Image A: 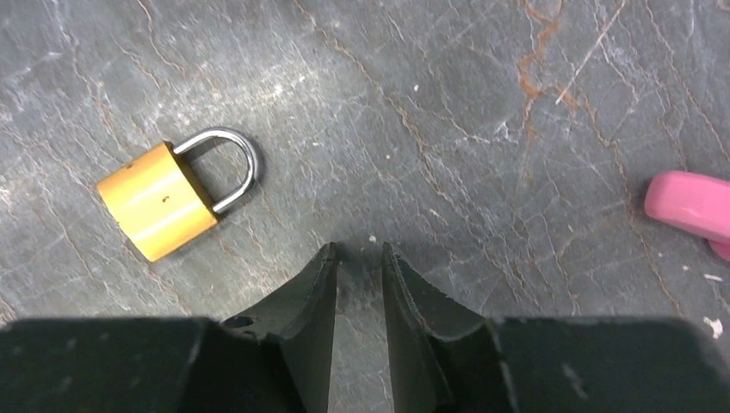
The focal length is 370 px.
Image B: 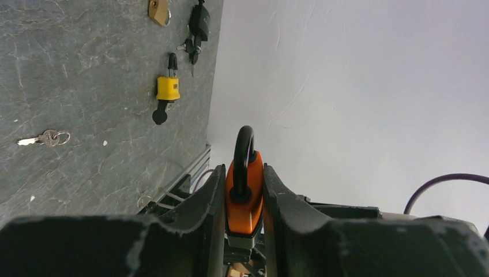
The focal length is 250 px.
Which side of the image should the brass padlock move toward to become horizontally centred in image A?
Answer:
right
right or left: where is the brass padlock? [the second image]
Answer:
left
